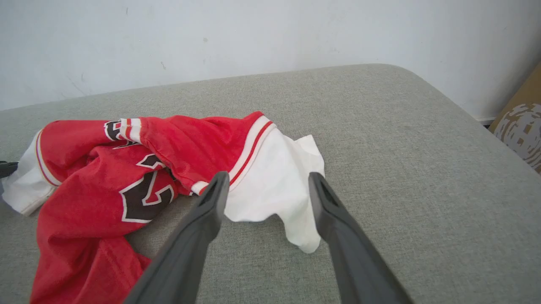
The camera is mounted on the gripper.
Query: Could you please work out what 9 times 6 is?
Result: 54
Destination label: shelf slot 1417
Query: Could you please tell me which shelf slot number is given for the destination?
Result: 1417
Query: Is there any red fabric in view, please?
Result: Yes, there is.
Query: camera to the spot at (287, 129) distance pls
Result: 27 centimeters.
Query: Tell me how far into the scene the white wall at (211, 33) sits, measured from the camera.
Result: 48 centimeters.
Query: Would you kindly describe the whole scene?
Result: A crumpled red and white garment with black, white-edged markings lies on the left and middle of a grey surface with a rounded corner. Two dark gripper fingers reach in from the bottom, and a pale wall stands behind. Part of a brown object with a pale printed pattern is visible at the right edge.
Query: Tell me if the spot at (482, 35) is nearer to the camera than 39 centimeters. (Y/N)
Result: N.
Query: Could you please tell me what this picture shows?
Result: A red and white jersey with black markings lies crumpled on a grey surface, with two dark gripper fingers in the foreground.
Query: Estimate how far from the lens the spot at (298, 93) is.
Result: 34 centimeters.
